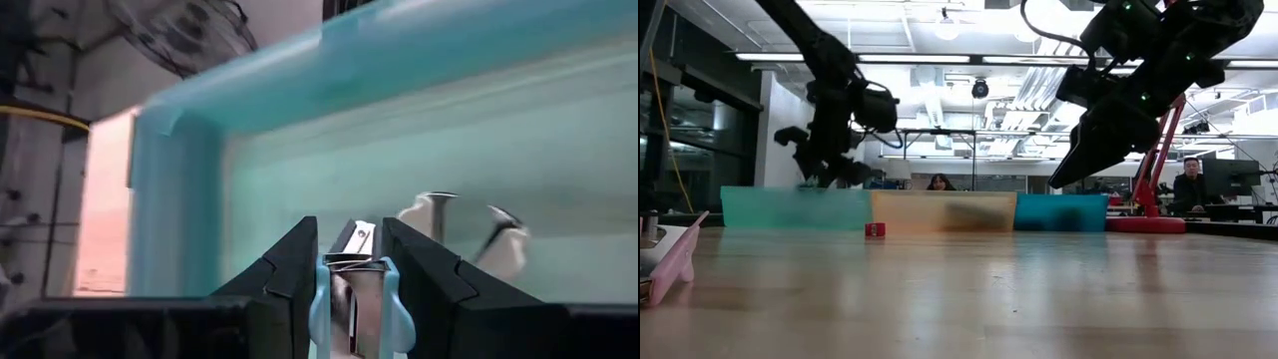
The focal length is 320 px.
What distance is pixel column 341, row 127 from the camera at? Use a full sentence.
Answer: Pixel column 341, row 127 appears at a camera distance of 19.5 centimetres.
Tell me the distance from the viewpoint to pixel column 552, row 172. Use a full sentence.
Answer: In this image, the depth of pixel column 552, row 172 is roughly 14.2 centimetres.
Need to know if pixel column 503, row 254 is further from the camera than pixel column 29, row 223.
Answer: No.
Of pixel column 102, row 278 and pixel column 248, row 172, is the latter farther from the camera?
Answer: No.
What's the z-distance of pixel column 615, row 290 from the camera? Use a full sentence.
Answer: Pixel column 615, row 290 sits 12.6 centimetres from the camera.
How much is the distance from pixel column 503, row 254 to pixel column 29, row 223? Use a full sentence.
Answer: distance from pixel column 503, row 254 to pixel column 29, row 223 is roughly 286.9 centimetres
